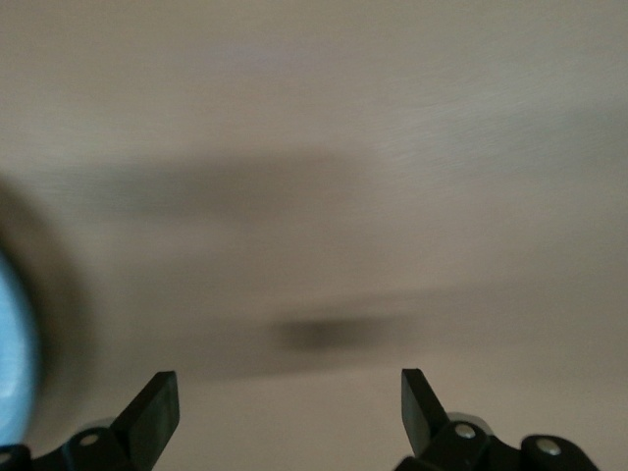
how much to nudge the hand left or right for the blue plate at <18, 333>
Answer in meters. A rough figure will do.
0.14 meters left
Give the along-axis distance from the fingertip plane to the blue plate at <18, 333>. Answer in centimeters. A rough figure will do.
3 centimeters
